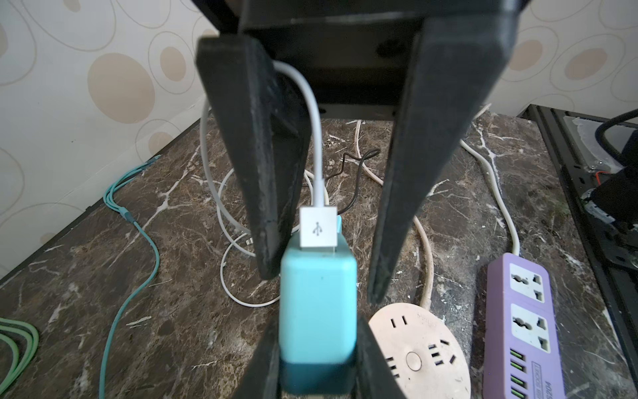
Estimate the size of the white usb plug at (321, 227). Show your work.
True span: about 1.3 cm
Edge pixels: (299, 227), (337, 227)
Span in the image = 337 - 299 = 38 px
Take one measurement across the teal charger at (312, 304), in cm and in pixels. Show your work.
True span: about 2.5 cm
Edge pixels: (279, 304), (356, 305)
Span in the image = sqrt((356 - 279)^2 + (305 - 304)^2) = 77 px
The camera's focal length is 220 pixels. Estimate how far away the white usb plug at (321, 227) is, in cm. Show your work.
Distance from the camera = focal length * true span / span in the image = 220 * 1.3 / 38 = 7.5 cm
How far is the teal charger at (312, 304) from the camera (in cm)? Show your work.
Distance from the camera = focal length * true span / span in the image = 220 * 2.5 / 77 = 7.1 cm
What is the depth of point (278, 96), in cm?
7.9
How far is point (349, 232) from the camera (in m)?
0.33
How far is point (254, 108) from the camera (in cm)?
6.7
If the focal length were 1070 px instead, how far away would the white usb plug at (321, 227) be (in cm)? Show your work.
Distance from the camera = focal length * true span / span in the image = 1070 * 1.3 / 38 = 36.6 cm
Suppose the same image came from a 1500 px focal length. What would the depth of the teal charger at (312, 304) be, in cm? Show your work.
Distance from the camera = focal length * true span / span in the image = 1500 * 2.5 / 77 = 48.7 cm
